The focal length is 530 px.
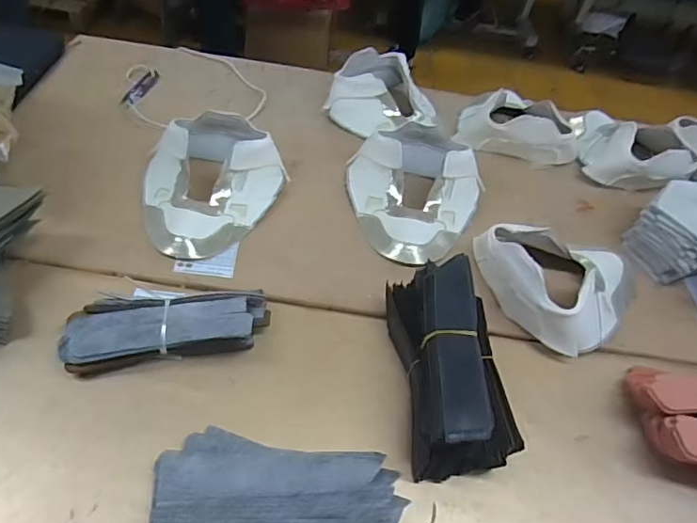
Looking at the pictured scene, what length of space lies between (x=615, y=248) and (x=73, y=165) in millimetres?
757

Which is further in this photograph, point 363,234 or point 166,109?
point 166,109

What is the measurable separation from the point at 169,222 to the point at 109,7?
6.984ft

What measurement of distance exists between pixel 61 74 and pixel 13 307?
1.525 feet

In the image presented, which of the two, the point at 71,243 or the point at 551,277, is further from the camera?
the point at 551,277

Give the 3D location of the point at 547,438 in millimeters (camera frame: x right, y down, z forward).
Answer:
(200, 179, 555)

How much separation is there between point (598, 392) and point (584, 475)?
10.0cm

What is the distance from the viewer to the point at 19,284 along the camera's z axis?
55.5 centimetres

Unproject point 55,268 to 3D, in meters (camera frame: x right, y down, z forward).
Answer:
(-0.334, 0.008, 0.582)

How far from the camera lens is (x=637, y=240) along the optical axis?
74.7 centimetres

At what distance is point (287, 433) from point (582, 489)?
0.957 feet

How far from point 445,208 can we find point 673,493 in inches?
15.69

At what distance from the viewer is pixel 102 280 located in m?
0.587

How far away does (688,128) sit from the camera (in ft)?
2.837

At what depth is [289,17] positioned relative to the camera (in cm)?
199.2

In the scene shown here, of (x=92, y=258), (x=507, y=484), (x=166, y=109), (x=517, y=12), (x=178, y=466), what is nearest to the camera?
(x=178, y=466)

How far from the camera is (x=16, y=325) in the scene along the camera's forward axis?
1.746 feet

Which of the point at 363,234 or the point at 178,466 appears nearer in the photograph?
the point at 178,466

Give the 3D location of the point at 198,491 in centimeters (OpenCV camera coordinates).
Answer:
(-12.8, 19.6, 44.5)

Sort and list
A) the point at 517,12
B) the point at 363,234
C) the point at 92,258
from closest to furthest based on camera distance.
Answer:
the point at 92,258 → the point at 363,234 → the point at 517,12

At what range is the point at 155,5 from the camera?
7.178 ft

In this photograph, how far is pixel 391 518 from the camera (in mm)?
473

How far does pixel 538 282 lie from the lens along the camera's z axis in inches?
23.61
